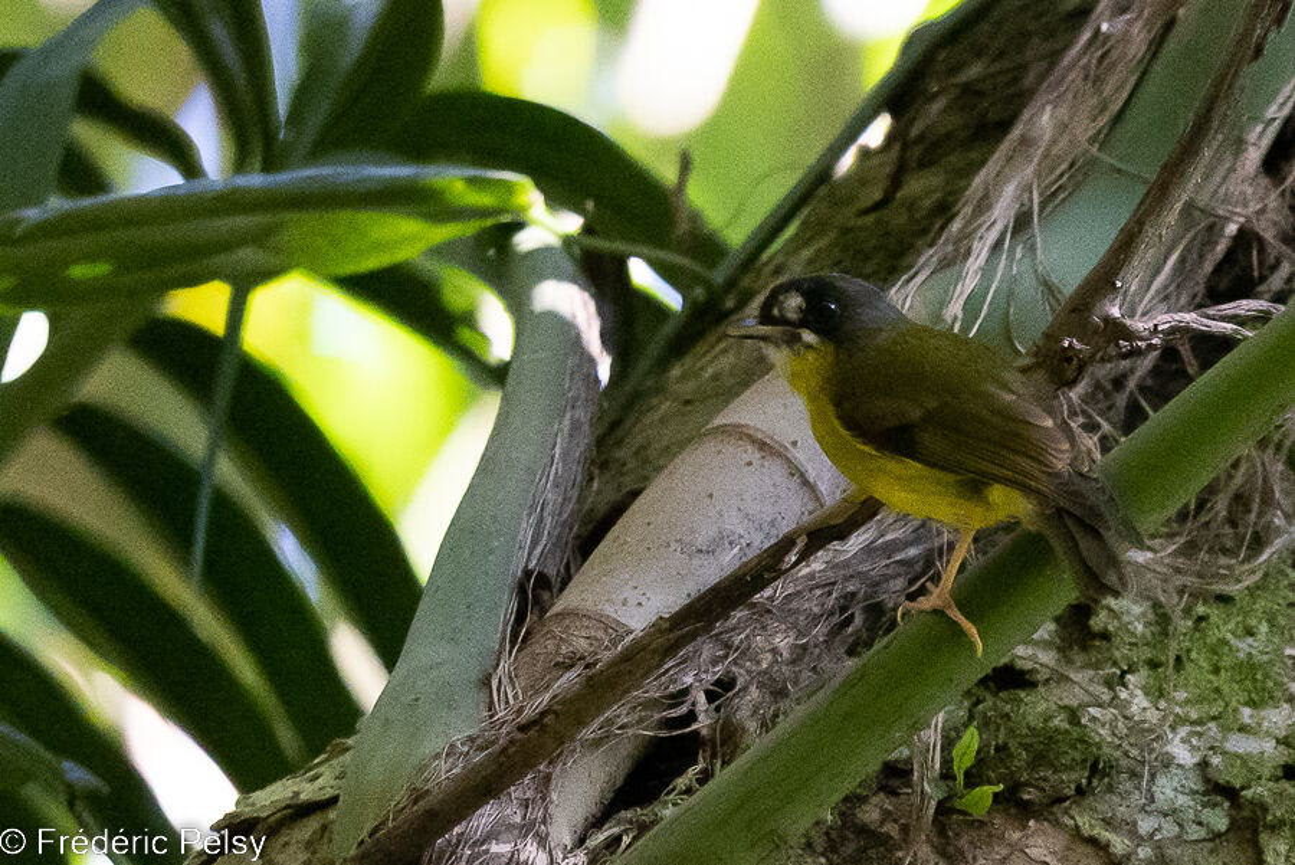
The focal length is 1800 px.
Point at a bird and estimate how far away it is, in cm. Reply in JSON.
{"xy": [937, 426], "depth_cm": 41.8}
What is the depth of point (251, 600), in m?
0.54
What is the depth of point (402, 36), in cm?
51.8
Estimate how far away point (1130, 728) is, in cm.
43.4
